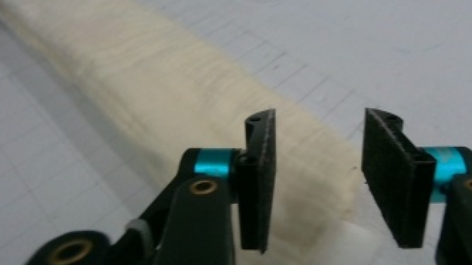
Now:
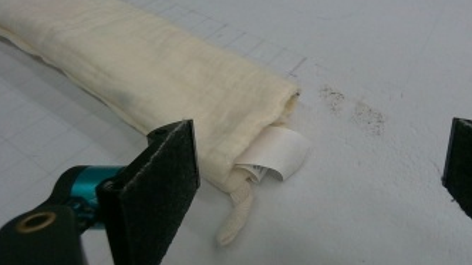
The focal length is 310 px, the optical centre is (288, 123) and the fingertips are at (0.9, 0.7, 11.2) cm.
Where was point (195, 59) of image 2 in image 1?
[246, 109]
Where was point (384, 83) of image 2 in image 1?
out of view
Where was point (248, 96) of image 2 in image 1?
[308, 170]
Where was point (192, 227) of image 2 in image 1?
out of view
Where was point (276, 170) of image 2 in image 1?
out of view
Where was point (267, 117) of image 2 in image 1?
[333, 210]
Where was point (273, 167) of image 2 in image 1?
out of view
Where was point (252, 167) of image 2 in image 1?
out of view
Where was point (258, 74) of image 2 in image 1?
[322, 138]
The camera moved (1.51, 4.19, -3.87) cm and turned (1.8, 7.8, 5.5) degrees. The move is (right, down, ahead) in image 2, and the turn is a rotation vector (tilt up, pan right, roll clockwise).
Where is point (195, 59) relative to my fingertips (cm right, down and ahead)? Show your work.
Match in image 1: (246, 109)
Lens distortion: small
Corrected for the turn = (246, 109) rotated by (-1.8, -7.8, -5.5) degrees = (201, 125)
Disparity in y = 125 - 59 = 66 px
Pixels from centre = 125 - 123 = 2 px
Depth = (focal length · move down - pixels from centre · move ahead) / disparity = (310 · 4.19 - 2 · (-3.87)) / 66 = (1298.9 - (-7.74)) / 66 = 1306.64 / 66 = 19.8 cm
Right of the camera = (x - centre x) · depth / focal length = (195 - 288) · 19.8 / 310 = -5.9 cm
Down from the camera = (y - centre y) · depth / focal length = (59 - 123) · 19.8 / 310 = -4.1 cm
From the fingertips = (right, down, depth) - fingertips = (-5.9, -4.1, 19.8) - (0.9, 0.7, 11.2) = (-6.8, -4.8, 8.6) cm
Would closing now pinch that exact spot? no
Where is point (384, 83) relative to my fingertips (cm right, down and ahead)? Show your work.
Match in image 1: out of view, so can't triangulate
Estimated depth ≈ 22.6 cm
Right of the camera = (x - centre x) · depth / focal length = (384 - 288) · 22.6 / 310 = 7.0 cm
Down from the camera = (y - centre y) · depth / focal length = (83 - 123) · 22.6 / 310 = -2.9 cm
From the fingertips = (right, down, depth) - fingertips = (7.0, -2.9, 22.6) - (0.9, 0.7, 11.2) = (6.1, -3.6, 11.4) cm
Would closing now pinch that exact spot? no
